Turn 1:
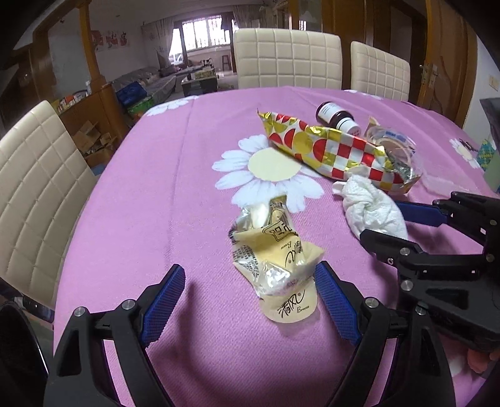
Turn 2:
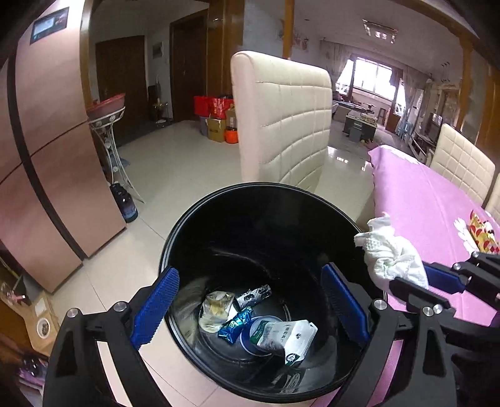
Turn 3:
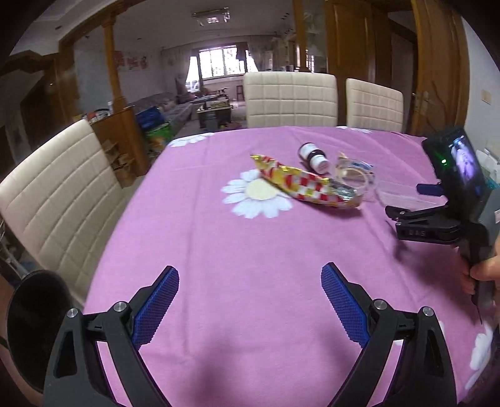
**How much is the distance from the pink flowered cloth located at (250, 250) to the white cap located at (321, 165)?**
210 mm

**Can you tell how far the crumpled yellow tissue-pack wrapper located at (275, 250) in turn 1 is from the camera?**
119 mm

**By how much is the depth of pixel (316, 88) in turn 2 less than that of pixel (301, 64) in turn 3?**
1122 mm

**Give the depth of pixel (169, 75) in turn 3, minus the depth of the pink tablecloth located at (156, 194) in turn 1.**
4016 mm

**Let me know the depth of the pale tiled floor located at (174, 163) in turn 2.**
1948 mm

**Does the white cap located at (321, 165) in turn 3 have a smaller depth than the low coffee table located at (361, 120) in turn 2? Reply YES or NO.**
YES

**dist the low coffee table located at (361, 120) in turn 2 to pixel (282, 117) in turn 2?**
3201 mm

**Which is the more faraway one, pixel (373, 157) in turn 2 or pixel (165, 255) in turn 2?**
pixel (373, 157) in turn 2

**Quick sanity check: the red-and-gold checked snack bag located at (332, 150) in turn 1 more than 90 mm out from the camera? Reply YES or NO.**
YES

